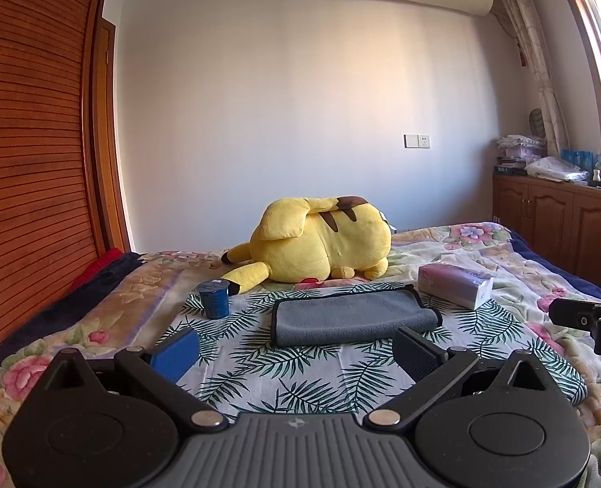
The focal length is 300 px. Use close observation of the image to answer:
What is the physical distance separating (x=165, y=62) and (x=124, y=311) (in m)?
1.655

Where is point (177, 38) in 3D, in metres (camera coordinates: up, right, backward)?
(1.323, -0.772, -1.452)

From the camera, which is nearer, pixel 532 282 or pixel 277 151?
pixel 532 282

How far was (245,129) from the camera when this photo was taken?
162.8 cm

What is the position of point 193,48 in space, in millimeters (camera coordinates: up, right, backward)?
(1221, -654, -1480)

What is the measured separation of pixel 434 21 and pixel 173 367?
7.310ft

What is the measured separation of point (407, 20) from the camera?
4.704 ft

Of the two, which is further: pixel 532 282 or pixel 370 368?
pixel 532 282

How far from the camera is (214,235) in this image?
1.792m

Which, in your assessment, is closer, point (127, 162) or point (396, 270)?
point (396, 270)

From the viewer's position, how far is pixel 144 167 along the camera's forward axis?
1.667 metres

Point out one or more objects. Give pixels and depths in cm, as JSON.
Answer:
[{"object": "leaf-print cloth", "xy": [255, 369], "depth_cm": 38.8}, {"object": "folded grey towel", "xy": [352, 316], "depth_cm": 51.4}]

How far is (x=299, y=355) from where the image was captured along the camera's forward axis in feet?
1.403

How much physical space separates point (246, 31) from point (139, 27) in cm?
77.7

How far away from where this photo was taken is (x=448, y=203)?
1.731 metres

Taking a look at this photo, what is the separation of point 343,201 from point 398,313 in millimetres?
362

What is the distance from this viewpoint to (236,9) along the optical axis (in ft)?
4.649

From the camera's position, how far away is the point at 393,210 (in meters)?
1.751
